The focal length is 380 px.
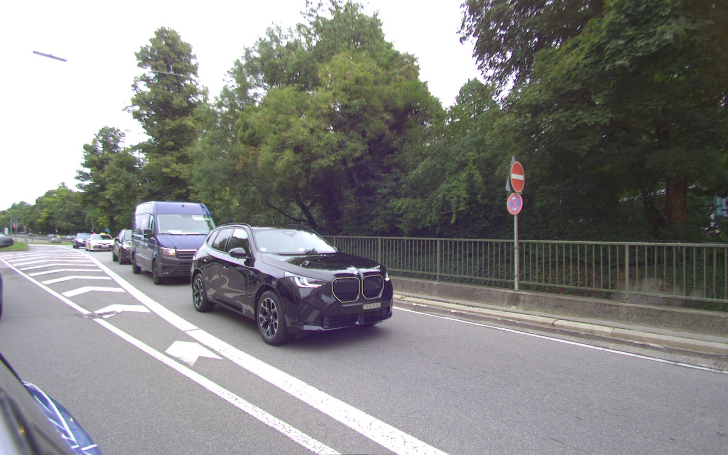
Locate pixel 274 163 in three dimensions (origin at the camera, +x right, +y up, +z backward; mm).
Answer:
(-3560, 2559, -16045)

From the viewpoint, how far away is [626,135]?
12934mm

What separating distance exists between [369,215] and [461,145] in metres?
7.31

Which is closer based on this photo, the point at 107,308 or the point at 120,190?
the point at 107,308

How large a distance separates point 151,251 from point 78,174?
51639 mm

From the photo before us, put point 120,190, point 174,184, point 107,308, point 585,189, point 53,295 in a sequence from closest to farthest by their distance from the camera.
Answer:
1. point 107,308
2. point 53,295
3. point 585,189
4. point 120,190
5. point 174,184

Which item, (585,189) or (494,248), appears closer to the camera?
(585,189)

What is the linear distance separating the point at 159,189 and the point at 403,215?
2797 centimetres

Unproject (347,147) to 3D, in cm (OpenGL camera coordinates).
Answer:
(-47, 345, -1716)

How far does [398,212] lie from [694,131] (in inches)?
390

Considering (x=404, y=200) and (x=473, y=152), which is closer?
(x=473, y=152)

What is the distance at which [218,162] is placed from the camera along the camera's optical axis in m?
22.6

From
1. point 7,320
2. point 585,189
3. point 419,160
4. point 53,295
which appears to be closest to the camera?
point 7,320

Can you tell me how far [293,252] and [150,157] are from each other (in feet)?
110

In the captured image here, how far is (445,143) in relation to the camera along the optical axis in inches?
534

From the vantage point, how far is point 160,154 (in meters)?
38.6

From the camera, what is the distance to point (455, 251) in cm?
1602

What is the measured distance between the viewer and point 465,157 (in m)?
13.5

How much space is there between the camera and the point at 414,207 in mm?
16169

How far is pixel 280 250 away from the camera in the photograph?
7.18 metres

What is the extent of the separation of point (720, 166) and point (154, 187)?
38.7 m

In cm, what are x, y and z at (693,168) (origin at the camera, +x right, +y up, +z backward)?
(795, 133, -896)

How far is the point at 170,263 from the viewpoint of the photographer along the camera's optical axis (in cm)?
1067
